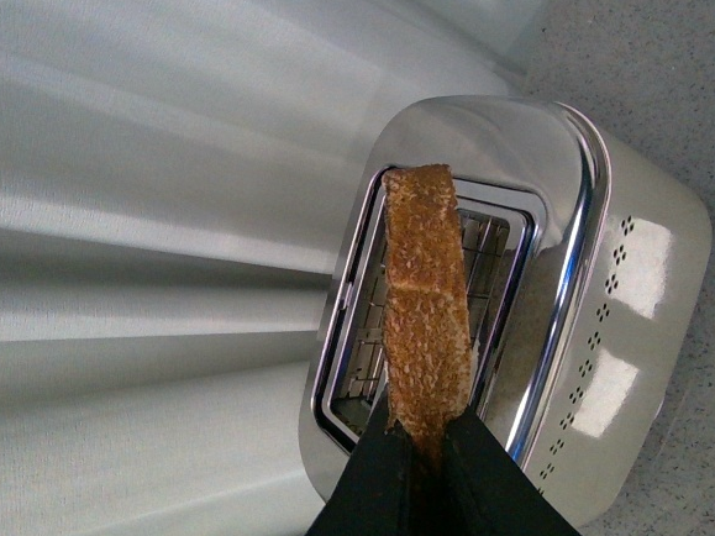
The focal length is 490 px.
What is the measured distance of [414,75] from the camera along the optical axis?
379 mm

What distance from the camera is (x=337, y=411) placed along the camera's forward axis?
1.005 ft

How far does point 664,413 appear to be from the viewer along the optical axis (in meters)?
0.322

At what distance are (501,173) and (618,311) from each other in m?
0.085

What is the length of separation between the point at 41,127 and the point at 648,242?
0.332m

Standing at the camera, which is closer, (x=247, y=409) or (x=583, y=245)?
(x=583, y=245)

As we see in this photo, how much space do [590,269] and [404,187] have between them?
0.140 m

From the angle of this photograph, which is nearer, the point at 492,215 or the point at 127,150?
the point at 492,215

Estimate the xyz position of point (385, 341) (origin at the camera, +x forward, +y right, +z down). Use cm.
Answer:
(8.3, 0.5, 1.2)

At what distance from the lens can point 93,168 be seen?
0.965 feet

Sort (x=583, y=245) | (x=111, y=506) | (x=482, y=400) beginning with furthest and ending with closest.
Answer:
1. (x=111, y=506)
2. (x=482, y=400)
3. (x=583, y=245)

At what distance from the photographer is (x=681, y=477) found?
1.022ft

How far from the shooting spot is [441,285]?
0.083 m

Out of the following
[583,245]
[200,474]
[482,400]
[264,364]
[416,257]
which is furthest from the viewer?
[264,364]

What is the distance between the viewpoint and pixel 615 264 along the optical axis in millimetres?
214

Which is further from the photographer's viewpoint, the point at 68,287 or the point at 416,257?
the point at 68,287

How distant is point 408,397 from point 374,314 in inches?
8.61

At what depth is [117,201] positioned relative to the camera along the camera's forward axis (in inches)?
11.46

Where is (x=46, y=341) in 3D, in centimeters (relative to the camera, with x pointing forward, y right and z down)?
(29.0, -18.4, 4.4)

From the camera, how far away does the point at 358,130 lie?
40.1 centimetres

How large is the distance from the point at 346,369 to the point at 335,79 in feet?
0.668

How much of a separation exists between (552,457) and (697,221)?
159 millimetres

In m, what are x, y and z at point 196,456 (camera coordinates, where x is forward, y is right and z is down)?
(0.337, -0.111, 0.130)
